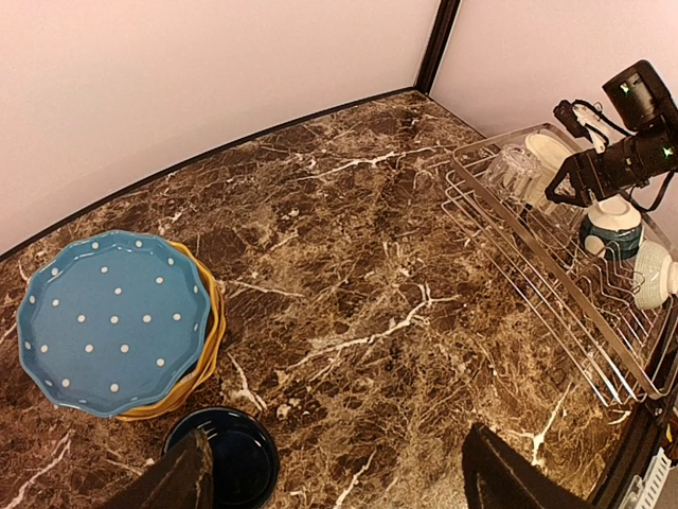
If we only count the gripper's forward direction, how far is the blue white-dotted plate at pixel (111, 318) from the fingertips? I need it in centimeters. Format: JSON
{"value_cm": 18.4}

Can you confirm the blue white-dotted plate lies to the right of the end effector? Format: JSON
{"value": false}

